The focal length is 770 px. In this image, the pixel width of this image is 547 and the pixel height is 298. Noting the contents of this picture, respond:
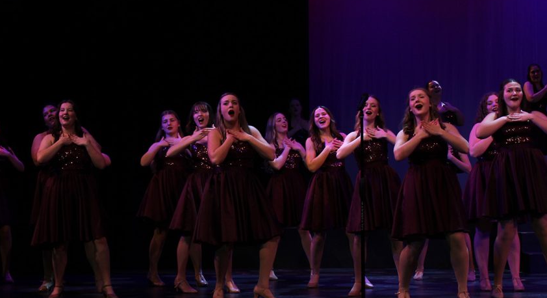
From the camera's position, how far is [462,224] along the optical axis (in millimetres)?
4876

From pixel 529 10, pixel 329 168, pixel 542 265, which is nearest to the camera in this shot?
pixel 329 168

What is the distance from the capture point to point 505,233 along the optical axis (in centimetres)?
548

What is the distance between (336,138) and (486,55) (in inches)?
167

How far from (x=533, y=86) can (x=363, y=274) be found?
4820 millimetres

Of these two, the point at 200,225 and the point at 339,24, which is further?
the point at 339,24

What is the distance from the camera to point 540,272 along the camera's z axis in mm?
8266

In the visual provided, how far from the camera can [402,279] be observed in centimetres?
523

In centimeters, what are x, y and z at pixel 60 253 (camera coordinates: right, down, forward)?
(-164, 80, 583)

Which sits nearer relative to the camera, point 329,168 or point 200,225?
point 200,225

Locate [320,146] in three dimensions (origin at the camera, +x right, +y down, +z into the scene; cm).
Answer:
(40, -2, 657)

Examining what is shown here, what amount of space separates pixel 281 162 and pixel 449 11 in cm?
463

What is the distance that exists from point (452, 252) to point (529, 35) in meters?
5.69

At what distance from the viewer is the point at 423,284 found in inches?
267

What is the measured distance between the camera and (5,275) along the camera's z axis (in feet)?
25.4

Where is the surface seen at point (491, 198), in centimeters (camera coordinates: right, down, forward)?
(154, 35, 548)

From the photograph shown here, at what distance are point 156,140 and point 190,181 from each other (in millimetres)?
883

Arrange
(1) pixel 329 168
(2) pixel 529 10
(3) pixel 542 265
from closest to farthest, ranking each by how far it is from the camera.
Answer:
(1) pixel 329 168 < (3) pixel 542 265 < (2) pixel 529 10

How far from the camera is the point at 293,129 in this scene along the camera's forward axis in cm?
889

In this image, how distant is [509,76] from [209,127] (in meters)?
5.11

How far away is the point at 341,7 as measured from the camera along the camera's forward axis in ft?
35.0

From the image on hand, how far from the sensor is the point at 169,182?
7.02 m

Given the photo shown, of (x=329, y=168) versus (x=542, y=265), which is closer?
(x=329, y=168)
